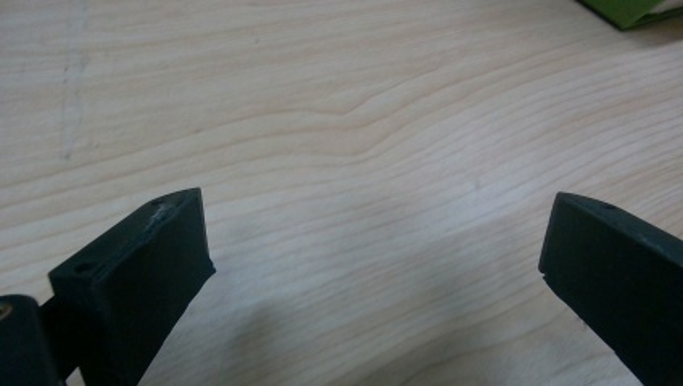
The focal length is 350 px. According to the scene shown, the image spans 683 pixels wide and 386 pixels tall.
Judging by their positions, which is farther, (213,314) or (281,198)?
(281,198)

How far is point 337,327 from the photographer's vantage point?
0.111m

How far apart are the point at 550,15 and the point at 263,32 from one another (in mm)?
171

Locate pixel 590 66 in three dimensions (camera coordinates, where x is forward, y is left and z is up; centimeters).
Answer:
(18.2, -13.0, 6.6)

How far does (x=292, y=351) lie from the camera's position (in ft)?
0.351

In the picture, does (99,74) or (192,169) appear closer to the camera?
(192,169)

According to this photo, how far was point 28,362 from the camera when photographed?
0.048 meters

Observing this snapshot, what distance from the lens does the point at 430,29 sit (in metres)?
0.200

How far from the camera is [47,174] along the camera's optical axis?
0.473 ft

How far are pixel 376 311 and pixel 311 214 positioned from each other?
0.140 ft

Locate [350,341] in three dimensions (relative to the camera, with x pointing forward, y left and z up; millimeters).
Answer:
(109, -3, -46)

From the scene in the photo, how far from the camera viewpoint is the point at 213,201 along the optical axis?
0.137m

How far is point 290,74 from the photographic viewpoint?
0.178m

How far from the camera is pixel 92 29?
20.2 cm

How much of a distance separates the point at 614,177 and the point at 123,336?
17.4cm

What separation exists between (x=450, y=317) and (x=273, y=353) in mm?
57

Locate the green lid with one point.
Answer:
(637, 8)

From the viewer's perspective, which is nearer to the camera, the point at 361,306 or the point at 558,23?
the point at 361,306
